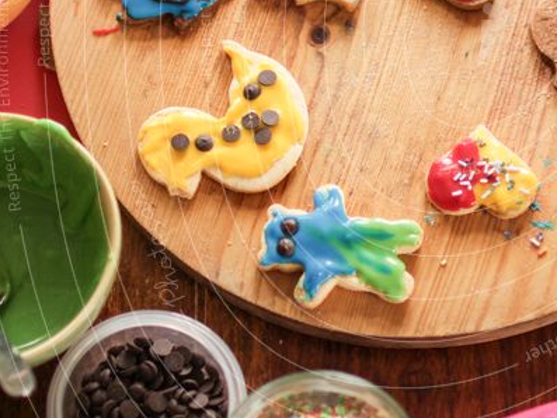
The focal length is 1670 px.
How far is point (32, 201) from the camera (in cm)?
84.2
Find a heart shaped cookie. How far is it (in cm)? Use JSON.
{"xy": [481, 178], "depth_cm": 86.4}
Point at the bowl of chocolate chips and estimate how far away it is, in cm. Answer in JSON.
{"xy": [143, 386], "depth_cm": 80.6}
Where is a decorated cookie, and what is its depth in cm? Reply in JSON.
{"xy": [232, 133], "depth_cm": 86.8}
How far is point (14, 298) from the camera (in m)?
0.82
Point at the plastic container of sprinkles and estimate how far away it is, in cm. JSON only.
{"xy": [319, 417], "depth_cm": 82.1}
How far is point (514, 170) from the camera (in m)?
0.87
